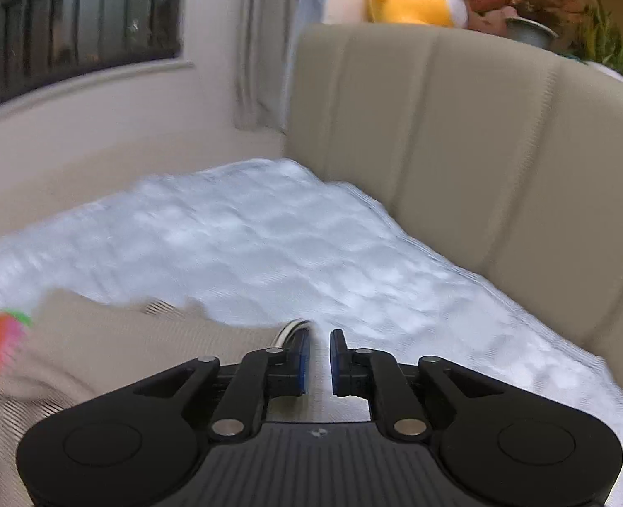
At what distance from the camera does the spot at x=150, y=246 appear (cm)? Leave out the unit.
38.4
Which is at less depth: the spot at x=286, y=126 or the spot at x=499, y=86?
spot at x=499, y=86
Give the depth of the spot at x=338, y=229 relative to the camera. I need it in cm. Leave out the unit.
44.3
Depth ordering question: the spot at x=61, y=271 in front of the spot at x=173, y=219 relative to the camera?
yes
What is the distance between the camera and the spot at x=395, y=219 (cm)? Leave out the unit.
48.8
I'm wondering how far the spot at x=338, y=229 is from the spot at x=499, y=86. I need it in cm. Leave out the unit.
30.3
